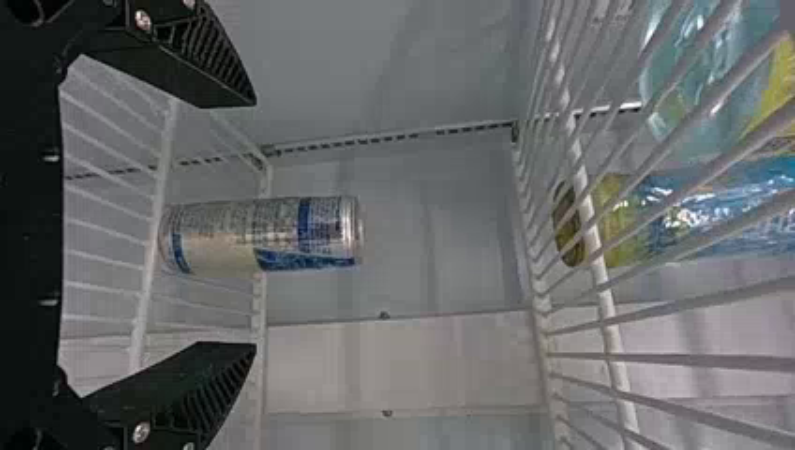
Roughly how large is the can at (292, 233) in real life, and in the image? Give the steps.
True size ≈ 13.4 cm
Endpoints: (163, 242), (362, 229)
Size in pixels = √((362 - 163)² + (242 - 229)²) = 199 px
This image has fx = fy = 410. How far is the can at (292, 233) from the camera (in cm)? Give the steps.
Distance from the camera = focal length × true size / size in pixels = 410 × 13.4 / 199 = 27.6 cm
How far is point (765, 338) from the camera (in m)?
0.350
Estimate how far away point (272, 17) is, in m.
0.279
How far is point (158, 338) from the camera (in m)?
0.430
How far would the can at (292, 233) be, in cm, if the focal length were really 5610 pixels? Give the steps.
Distance from the camera = focal length × true size / size in pixels = 5610 × 13.4 / 199 = 377.8 cm
